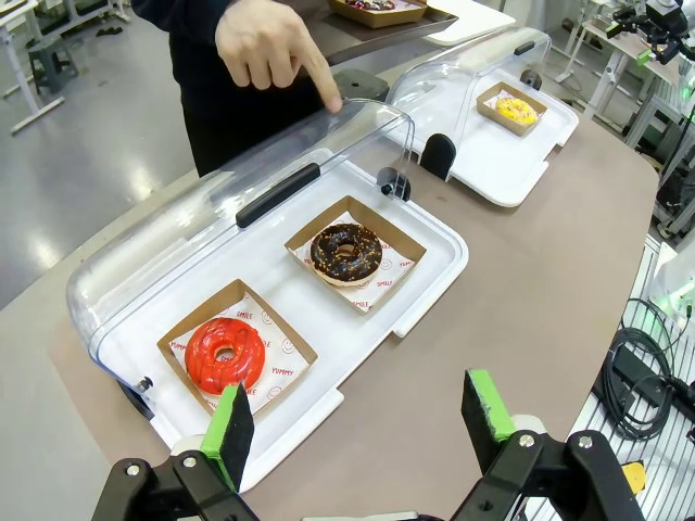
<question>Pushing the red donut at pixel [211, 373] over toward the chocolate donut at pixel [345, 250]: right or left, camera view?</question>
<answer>right</answer>
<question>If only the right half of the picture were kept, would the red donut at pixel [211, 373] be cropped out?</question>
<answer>yes</answer>
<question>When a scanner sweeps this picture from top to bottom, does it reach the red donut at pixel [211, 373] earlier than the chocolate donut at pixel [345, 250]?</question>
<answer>no</answer>
